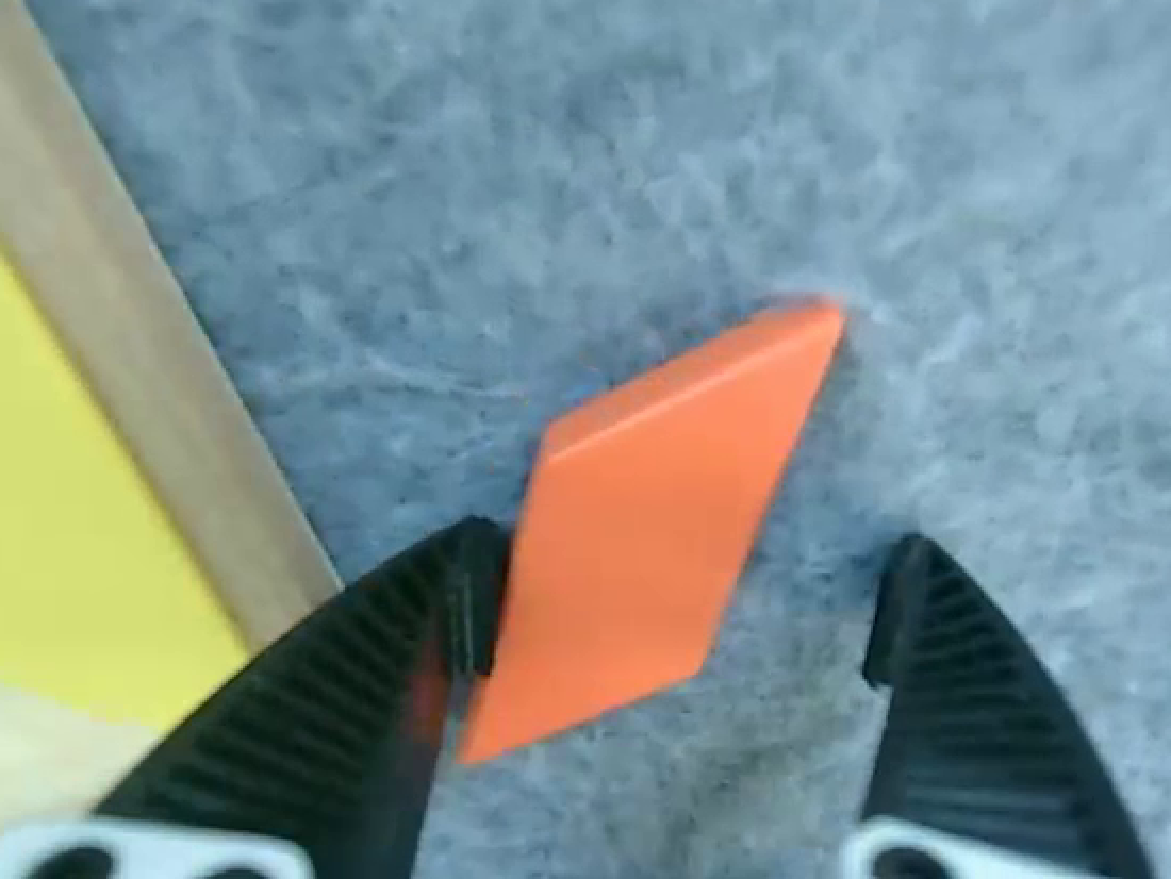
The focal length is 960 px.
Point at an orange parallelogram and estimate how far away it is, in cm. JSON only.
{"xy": [671, 507], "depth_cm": 10.3}
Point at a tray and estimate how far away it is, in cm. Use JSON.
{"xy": [118, 284], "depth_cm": 9.4}
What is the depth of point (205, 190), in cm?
9.9
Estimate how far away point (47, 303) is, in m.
0.09
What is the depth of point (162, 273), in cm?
9.7
